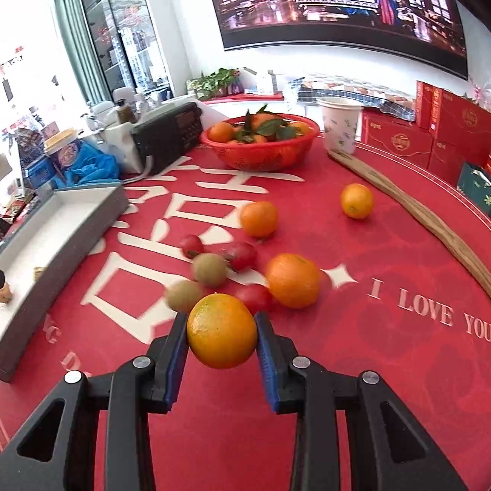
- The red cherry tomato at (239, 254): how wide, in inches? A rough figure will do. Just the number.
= 1
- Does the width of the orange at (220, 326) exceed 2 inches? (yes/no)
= no
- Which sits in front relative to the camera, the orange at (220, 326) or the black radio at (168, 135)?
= orange
